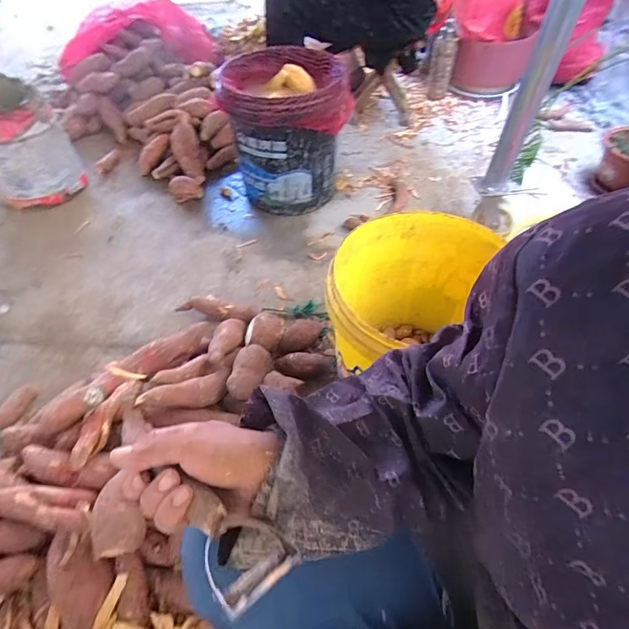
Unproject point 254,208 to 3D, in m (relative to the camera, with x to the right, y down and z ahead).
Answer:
(-0.196, -0.344, 1.252)

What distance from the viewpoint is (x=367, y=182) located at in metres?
1.352

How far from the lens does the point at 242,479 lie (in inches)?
10.94

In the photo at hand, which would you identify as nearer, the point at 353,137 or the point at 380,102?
the point at 353,137

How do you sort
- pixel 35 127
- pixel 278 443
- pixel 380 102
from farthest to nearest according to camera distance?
pixel 380 102 > pixel 35 127 > pixel 278 443

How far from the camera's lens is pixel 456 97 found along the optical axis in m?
1.740

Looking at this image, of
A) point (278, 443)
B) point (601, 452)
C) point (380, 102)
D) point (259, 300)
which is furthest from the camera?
point (380, 102)

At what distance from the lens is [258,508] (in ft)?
0.892

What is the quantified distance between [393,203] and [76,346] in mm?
986

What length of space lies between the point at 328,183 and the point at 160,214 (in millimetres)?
557

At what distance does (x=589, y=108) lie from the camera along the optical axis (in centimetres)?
153.3

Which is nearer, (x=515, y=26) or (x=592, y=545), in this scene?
(x=592, y=545)

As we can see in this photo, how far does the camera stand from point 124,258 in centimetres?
115.1

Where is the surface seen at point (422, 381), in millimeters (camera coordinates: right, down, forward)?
(88, 55, 316)

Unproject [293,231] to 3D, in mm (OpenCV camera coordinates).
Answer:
(-63, -256, 1187)

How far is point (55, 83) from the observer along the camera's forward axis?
2045 millimetres

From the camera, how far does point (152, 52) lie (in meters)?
1.632

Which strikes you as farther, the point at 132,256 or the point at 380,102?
the point at 380,102

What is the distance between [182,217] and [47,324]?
49.7cm

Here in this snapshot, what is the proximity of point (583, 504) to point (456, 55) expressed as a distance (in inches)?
75.96

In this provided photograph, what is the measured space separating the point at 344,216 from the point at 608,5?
1.255 m

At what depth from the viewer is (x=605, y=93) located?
149.3cm

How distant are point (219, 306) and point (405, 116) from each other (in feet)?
4.154
